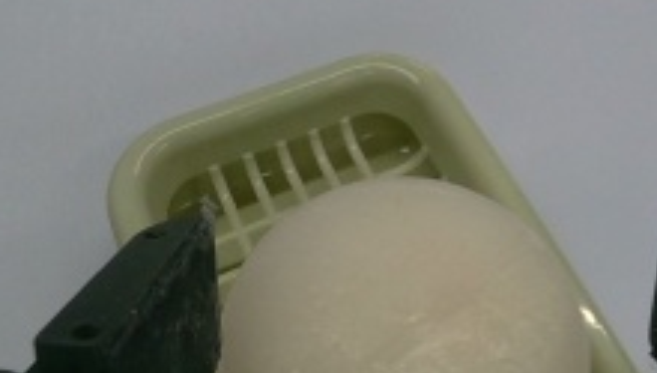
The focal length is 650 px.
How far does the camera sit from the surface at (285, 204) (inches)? Depth: 6.2 in.
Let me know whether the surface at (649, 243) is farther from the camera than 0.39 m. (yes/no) No
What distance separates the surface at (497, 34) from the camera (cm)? Approximately 20.5 cm.
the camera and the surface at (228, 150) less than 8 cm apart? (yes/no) No
